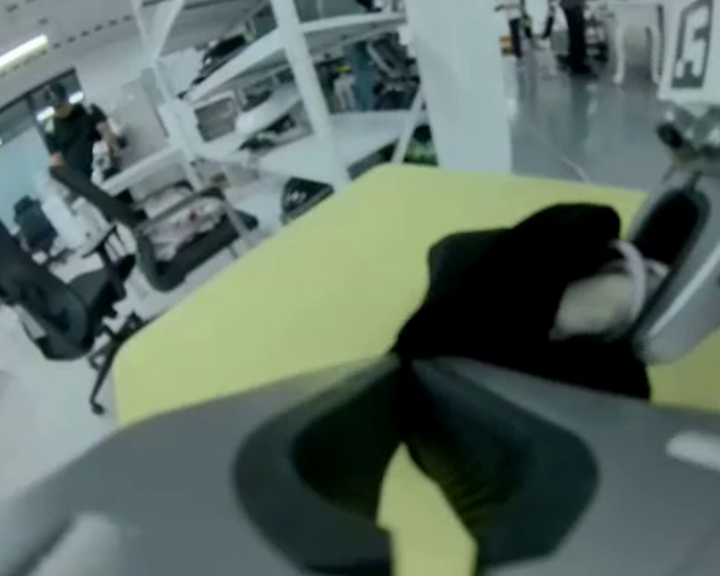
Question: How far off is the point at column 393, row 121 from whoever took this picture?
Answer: Approximately 110.0 centimetres.

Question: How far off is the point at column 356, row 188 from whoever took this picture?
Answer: Approximately 55.9 centimetres.

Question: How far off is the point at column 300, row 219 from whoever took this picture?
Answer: Approximately 52.5 centimetres.

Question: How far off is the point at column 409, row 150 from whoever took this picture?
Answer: Approximately 132.8 centimetres.

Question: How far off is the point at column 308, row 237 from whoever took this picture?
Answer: Approximately 47.9 centimetres.

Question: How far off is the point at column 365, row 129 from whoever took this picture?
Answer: Approximately 110.6 centimetres.

